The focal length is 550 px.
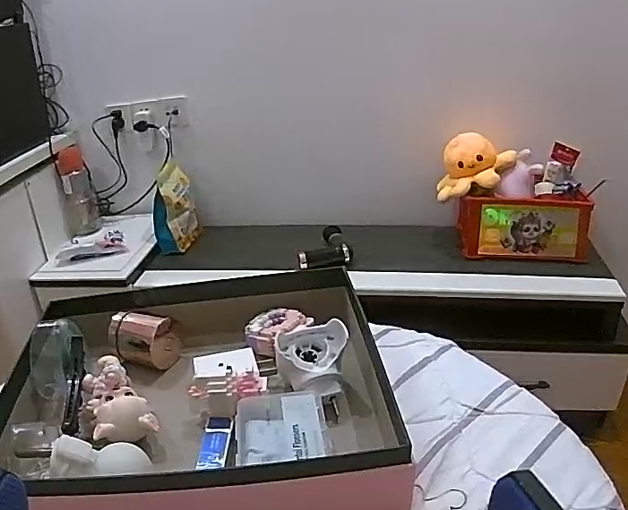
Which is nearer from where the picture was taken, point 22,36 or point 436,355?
point 436,355

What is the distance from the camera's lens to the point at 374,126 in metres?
1.428

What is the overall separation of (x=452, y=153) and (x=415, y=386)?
970 mm

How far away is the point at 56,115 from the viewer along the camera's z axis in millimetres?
1509

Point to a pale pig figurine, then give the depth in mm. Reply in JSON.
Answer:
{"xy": [124, 413], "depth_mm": 359}

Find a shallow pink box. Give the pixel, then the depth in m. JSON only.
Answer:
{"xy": [217, 507], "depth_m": 0.290}

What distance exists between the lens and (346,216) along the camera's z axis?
5.060 ft

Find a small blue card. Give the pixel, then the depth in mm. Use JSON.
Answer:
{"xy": [214, 451], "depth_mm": 346}

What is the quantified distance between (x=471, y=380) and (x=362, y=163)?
110.7 centimetres

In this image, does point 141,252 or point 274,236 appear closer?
point 141,252

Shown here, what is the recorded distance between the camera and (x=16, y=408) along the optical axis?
36.6 centimetres

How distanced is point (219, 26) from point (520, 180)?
849mm

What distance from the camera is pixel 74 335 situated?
1.365 ft

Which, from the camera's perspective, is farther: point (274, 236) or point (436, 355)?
point (274, 236)

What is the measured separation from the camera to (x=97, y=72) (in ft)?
4.736

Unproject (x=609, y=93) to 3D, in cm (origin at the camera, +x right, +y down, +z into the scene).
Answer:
(79.9, -45.0, 129.4)

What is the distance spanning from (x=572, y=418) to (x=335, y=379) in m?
1.142

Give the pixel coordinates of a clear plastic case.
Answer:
(286,437)

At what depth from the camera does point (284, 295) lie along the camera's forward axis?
49.8 centimetres

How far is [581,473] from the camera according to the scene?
0.326m

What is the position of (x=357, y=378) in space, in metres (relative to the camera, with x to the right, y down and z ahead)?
(0.035, 0.099, 0.437)

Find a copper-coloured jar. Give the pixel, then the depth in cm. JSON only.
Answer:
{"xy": [145, 339], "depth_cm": 44.0}

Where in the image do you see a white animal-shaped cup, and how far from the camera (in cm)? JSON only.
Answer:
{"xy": [311, 355], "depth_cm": 42.3}
